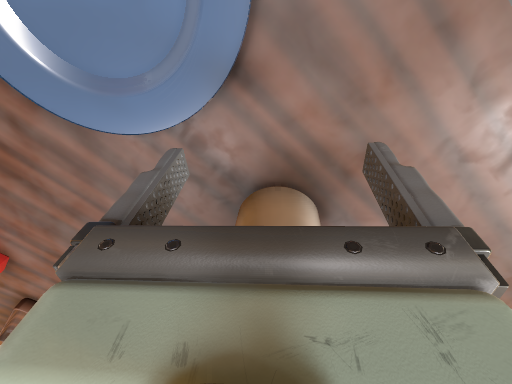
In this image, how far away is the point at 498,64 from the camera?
0.18 meters

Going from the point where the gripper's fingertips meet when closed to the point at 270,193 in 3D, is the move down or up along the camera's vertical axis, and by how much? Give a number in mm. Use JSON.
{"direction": "down", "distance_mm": 22}

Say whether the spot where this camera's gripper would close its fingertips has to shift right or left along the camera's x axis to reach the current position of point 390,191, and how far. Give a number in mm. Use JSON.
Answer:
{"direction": "right", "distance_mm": 52}

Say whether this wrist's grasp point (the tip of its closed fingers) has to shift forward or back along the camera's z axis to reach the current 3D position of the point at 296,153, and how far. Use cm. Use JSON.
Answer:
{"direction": "forward", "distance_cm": 7.3}

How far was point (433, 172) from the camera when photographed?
235mm

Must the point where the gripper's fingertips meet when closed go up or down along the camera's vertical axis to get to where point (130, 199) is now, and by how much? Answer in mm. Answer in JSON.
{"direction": "down", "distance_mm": 24}

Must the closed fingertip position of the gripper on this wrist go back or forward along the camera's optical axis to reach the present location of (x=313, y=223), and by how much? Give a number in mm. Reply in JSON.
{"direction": "forward", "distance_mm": 63}

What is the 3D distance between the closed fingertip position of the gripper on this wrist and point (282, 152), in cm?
7.7

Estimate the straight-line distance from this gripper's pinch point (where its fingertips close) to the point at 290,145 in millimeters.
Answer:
75

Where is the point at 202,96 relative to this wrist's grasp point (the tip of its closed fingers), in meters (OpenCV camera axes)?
(-0.051, -0.053, 0.036)

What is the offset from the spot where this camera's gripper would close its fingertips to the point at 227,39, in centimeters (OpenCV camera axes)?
(-3.0, -8.3, 1.3)

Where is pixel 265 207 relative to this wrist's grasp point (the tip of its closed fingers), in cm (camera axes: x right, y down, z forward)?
(-0.2, 3.4, 6.6)

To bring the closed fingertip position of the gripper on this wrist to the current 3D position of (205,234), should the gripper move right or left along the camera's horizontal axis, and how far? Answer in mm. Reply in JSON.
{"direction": "left", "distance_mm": 25}

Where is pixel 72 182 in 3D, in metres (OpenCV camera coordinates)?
(-0.196, -0.010, 0.277)

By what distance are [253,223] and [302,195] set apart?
0.06 metres

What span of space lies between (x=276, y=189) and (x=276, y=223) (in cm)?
5.0

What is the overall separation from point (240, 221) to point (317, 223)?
0.229 ft

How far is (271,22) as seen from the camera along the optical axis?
0.590ft

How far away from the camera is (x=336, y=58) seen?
18.9 centimetres

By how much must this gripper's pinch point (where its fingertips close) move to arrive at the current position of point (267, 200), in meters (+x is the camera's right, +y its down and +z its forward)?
(0.000, 0.028, 0.074)
